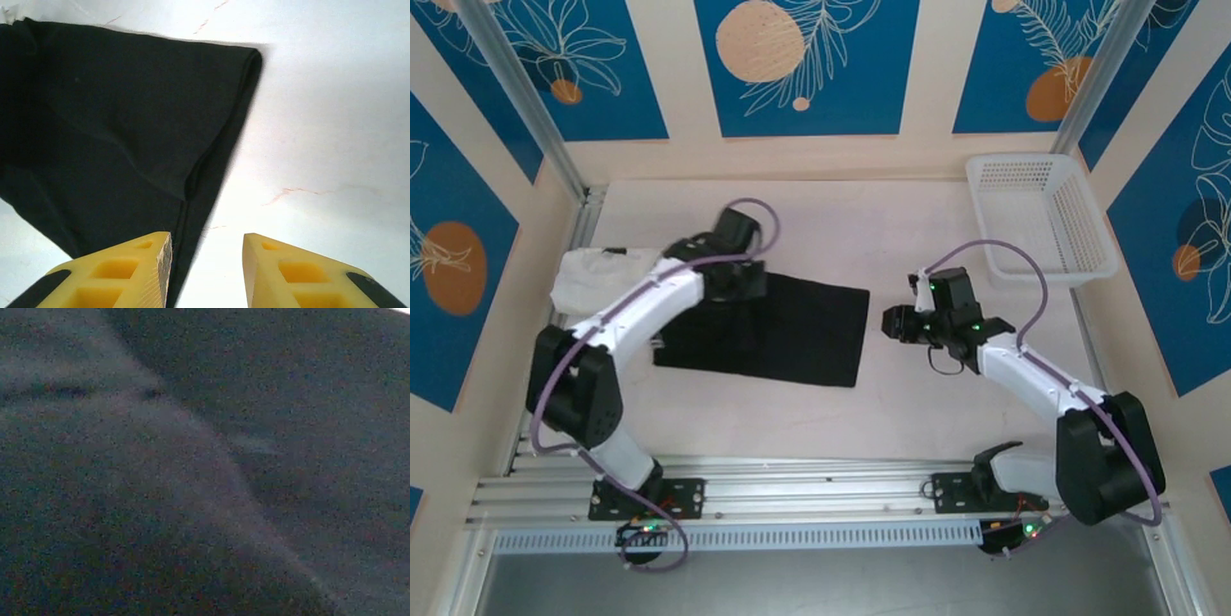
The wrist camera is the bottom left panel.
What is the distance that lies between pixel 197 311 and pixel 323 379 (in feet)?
0.183

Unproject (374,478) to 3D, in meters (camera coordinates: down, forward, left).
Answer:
(0.006, 0.208, -0.067)

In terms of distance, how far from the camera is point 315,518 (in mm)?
209

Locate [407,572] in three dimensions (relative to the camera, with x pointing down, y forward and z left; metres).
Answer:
(0.044, 0.209, -0.081)

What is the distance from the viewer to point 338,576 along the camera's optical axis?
8.17 inches

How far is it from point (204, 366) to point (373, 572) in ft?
0.342

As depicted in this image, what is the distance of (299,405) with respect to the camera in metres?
0.213

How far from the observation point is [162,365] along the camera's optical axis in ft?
0.699

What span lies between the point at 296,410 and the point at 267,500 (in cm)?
3.7

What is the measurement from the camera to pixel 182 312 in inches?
8.49

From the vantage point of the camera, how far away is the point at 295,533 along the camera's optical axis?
20.8cm

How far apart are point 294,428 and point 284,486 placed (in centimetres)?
2.3

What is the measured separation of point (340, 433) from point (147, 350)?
8.1cm

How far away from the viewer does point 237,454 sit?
0.685ft

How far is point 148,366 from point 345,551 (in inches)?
4.09

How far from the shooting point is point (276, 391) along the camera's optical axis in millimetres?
214

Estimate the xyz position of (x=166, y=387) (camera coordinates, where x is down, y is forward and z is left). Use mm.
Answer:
(-28, 212, 14)

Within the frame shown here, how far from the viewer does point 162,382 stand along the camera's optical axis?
21.1 cm
